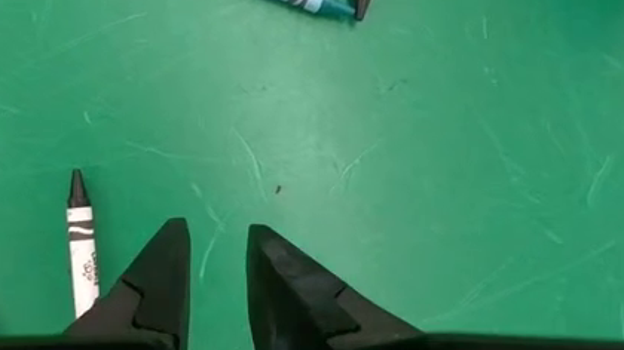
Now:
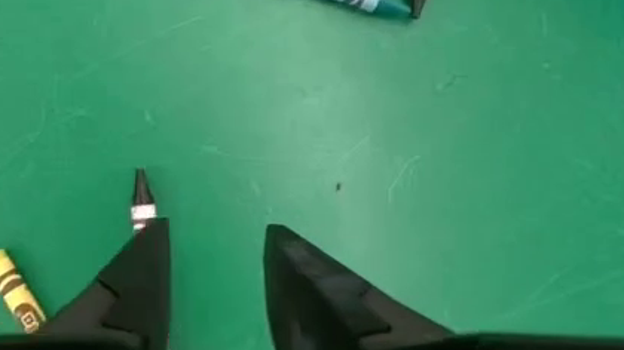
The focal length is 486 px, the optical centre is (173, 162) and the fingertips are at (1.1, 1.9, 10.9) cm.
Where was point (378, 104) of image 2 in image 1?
[320, 106]
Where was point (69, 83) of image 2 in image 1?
[4, 80]
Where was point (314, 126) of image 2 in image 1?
[256, 128]
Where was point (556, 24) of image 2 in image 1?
[495, 29]
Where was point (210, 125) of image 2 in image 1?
[150, 125]
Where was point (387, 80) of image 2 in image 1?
[329, 82]
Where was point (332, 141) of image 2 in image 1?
[273, 143]
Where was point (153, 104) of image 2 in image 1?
[92, 103]
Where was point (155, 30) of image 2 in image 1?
[94, 26]
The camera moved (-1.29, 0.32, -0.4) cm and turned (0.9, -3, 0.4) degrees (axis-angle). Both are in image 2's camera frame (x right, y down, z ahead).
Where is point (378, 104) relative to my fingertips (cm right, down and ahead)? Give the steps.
In image 1: (320, 106)
Lens distortion: small
With the camera's turn undone = (320, 106) rotated by (-0.9, 3, -0.4) degrees = (348, 112)
Parallax in x = 348 - 378 = -30 px
Pixels from centre = 348 - 173 = 175 px
Depth = (focal length · move right - pixels from centre · move ahead) / parallax = (486 · (-1.29) - 175 · (-0.4)) / (-30) = (-626.94 - (-70)) / (-30) = -556.94 / (-30) = 18.6 cm
Right of the camera = (x - centre x) · depth / focal length = (378 - 173) · 18.6 / 486 = 7.8 cm
Down from the camera = (y - centre y) · depth / focal length = (104 - 162) · 18.6 / 486 = -2.2 cm
Offset = (right, down, depth) - fingertips = (7.8, -2.2, 18.6) - (1.1, 1.9, 10.9) = (6.7, -4.1, 7.7) cm
Between the fingers? no
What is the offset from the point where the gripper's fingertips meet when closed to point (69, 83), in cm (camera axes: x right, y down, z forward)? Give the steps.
In image 1: (4, 80)
Lens distortion: small
With the camera's turn undone = (4, 80) rotated by (-0.9, 3, -0.4) degrees = (32, 90)
Parallax in x = 32 - 69 = -37 px
Pixels from centre = 32 - 173 = -141 px
Depth = (focal length · move right - pixels from centre · move ahead) / parallax = (486 · (-1.29) - (-141) · (-0.4)) / (-37) = (-626.94 - 56.4) / (-37) = -683.34 / (-37) = 18.5 cm
Right of the camera = (x - centre x) · depth / focal length = (69 - 173) · 18.5 / 486 = -4.0 cm
Down from the camera = (y - centre y) · depth / focal length = (83 - 162) · 18.5 / 486 = -3.0 cm
Offset = (right, down, depth) - fingertips = (-4.0, -3.0, 18.5) - (1.1, 1.9, 10.9) = (-5.1, -4.9, 7.6) cm
Between the fingers? no
